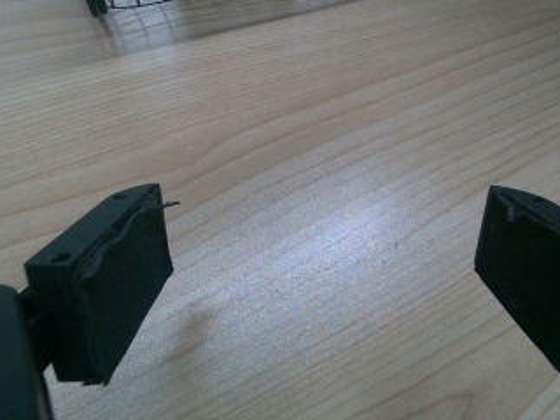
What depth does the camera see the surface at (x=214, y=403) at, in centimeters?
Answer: The surface at (x=214, y=403) sits about 11.5 centimeters away.
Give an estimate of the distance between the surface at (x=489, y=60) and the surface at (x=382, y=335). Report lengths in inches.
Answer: My estimate is 6.8 inches.
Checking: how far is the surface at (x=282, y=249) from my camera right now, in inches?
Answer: Its depth is about 5.6 inches.
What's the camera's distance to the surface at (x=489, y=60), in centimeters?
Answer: Somewhere near 20.7 centimeters.
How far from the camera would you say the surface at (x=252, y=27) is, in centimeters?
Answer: I'd say 20.6 centimeters.
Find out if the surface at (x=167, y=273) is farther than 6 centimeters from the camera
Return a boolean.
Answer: True
